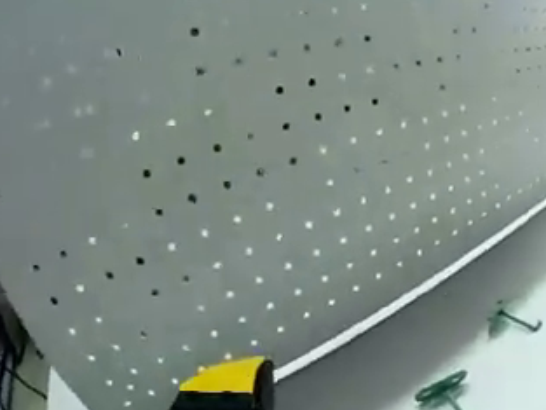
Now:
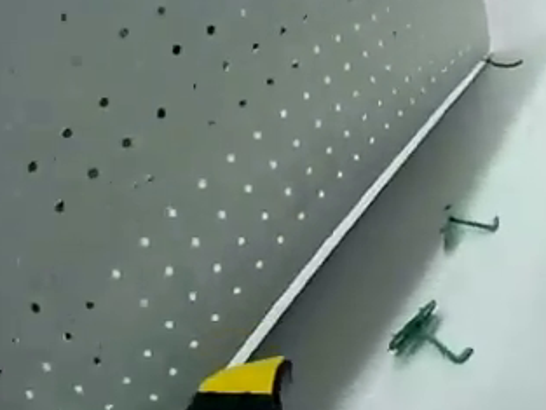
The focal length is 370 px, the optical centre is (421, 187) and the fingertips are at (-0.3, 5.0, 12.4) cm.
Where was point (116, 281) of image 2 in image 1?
[213, 270]
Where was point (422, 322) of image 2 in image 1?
[450, 387]
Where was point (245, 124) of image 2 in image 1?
[355, 189]
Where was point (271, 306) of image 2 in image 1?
[323, 342]
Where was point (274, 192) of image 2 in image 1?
[363, 250]
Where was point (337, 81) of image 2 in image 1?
[438, 174]
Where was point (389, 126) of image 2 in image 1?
[472, 223]
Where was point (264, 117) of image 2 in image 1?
[371, 188]
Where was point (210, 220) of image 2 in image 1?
[305, 254]
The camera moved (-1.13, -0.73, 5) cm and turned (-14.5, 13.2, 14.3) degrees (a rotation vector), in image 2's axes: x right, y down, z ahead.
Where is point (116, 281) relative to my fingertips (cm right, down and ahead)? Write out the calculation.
Same point in image 1: (213, 270)
Lens distortion: too large to triangulate
Depth by eye ≈ 14.8 cm
Right of the camera ≈ -17.0 cm
Down from the camera ≈ 5.2 cm
Offset = (right, down, depth) − fingertips = (-17.0, 5.2, 14.8) − (-0.3, 5.0, 12.4) = (-16.7, 0.2, 2.4) cm
Would the fingertips close on that exact spot? no
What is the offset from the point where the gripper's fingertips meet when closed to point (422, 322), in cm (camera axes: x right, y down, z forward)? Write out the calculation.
Same point in image 1: (450, 387)
Lens distortion: too large to triangulate
Depth by eye ≈ 23.4 cm
Right of the camera ≈ 0.1 cm
Down from the camera ≈ 8.9 cm
Offset = (right, down, depth) − fingertips = (0.1, 8.9, 23.4) − (-0.3, 5.0, 12.4) = (0.4, 3.9, 11.0) cm
Would the fingertips close on that exact spot? no
